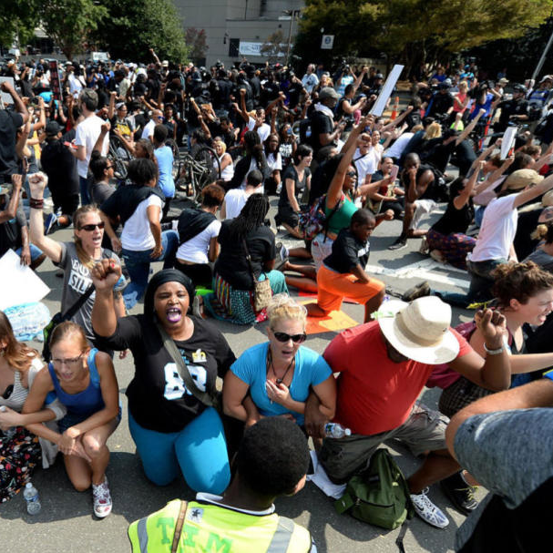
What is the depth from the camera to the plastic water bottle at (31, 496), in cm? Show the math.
Edge pixels: (28, 482), (35, 514)
Physical size across the view ≈ 21.2 cm
Size in pixels = √((35 − 28)² + (514 − 482)²) = 33 px
Focal length ≈ 430 px
Distance from the camera = focal length × physical size ÷ size in pixels = 430 × 21.2 ÷ 33 = 276.2 cm
